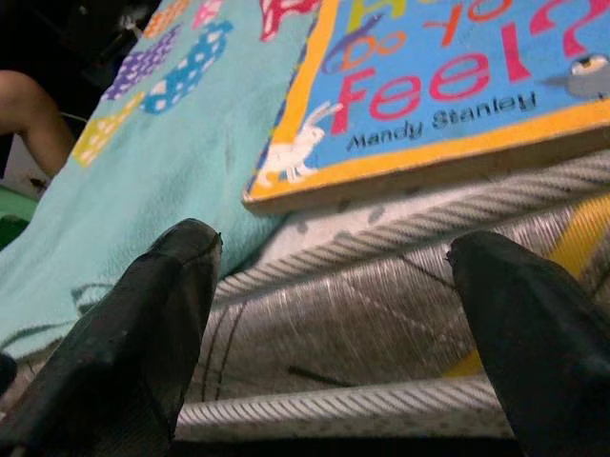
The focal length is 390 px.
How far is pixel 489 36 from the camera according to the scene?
0.155 meters

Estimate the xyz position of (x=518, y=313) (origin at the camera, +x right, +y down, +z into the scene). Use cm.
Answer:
(4.0, 1.7, 7.2)

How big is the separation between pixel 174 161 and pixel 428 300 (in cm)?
21.4

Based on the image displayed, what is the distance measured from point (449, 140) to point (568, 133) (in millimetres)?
35

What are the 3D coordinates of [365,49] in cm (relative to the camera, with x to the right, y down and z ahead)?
(3.3, -9.4, 20.5)

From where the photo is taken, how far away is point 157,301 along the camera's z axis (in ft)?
0.215

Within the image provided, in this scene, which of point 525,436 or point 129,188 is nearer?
point 525,436

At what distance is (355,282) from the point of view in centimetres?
14.4

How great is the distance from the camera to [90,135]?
0.532 metres

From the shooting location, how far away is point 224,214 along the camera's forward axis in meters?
0.198

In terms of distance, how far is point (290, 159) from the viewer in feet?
0.604

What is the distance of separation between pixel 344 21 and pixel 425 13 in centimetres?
6.2

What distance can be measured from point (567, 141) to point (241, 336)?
0.146 meters

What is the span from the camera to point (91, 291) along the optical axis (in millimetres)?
217

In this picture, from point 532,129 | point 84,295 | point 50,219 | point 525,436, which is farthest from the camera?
point 50,219

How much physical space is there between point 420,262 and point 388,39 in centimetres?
12.7

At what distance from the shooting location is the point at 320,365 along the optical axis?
16.9cm

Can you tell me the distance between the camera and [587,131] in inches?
4.37

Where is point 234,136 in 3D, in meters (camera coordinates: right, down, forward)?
(-0.043, -0.055, 0.242)

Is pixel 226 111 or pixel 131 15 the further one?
pixel 131 15

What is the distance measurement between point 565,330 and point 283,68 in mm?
242

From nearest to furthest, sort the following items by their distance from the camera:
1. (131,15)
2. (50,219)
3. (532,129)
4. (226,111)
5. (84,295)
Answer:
(532,129) < (84,295) < (226,111) < (50,219) < (131,15)

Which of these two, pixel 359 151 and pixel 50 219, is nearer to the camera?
pixel 359 151
